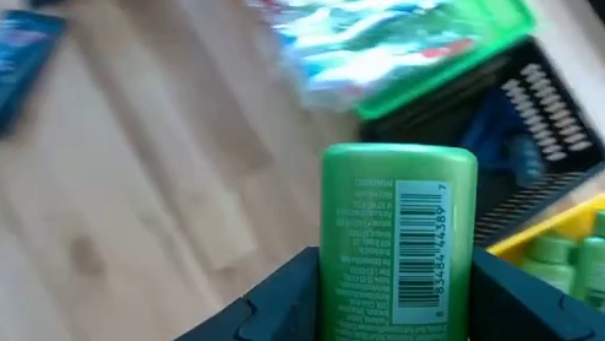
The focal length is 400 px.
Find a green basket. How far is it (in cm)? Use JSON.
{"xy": [489, 1], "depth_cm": 30.7}
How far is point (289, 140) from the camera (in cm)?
30.8
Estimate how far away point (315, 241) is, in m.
0.300
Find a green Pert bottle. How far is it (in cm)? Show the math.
Pixel: (399, 187)
Edges: (319, 276), (467, 281)
Size in the image = √((467 − 319)² + (281 − 276)²) = 148 px
Physical size ≈ 3.2 cm
Depth = focal length × physical size ÷ size in the image = 400 × 3.2 ÷ 148 = 8.6 cm
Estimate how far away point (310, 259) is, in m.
0.094
